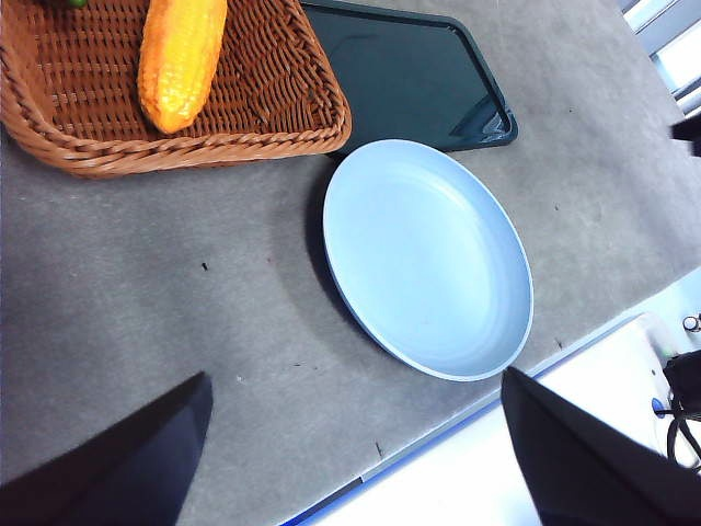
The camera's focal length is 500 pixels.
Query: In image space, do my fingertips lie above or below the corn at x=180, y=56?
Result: In the image, the fingertips are below the corn at x=180, y=56.
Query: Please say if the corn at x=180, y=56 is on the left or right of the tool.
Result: Going by the photo, left.
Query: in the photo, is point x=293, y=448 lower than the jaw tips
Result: Yes.
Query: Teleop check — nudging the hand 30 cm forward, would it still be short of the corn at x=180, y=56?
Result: no
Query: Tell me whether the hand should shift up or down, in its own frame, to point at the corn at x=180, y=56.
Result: Move the gripper up.
